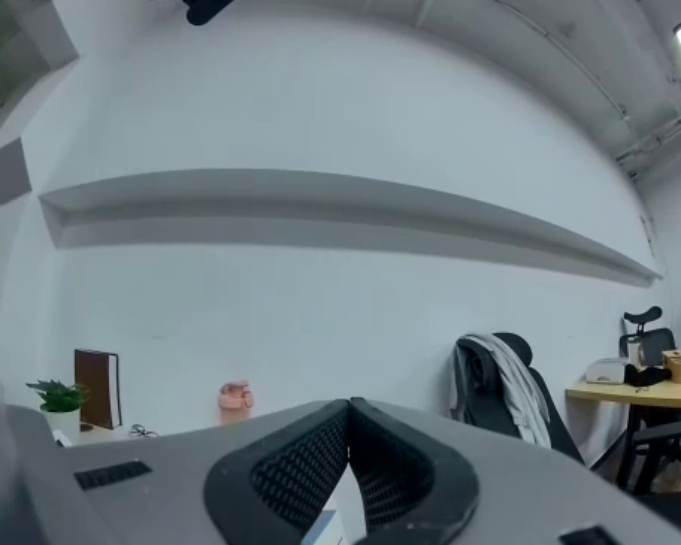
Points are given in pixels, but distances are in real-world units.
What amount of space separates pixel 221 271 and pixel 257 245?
0.128 meters

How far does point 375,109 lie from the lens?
0.690m

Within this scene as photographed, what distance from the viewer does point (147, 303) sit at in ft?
1.816

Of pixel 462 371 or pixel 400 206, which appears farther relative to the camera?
pixel 400 206

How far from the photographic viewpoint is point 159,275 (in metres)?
0.580

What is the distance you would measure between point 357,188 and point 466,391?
67.8cm

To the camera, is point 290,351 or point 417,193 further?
point 417,193

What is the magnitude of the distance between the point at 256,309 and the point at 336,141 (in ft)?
1.758

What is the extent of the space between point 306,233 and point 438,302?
0.479 metres

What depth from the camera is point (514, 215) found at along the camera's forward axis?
71.6cm

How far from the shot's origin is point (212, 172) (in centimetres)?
54.0

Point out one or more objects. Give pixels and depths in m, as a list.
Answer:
- pink bottle (236,402): 0.466 m

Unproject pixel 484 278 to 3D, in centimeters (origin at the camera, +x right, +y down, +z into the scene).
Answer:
(54.4, 1.7, 76.4)

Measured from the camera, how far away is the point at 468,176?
678 millimetres

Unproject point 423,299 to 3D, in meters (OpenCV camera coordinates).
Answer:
(0.268, 0.086, 0.698)

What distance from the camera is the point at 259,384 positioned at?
1.821 feet

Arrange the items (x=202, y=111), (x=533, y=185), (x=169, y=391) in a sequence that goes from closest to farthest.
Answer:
(x=169, y=391), (x=202, y=111), (x=533, y=185)

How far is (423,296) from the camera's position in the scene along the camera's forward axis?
0.701 m
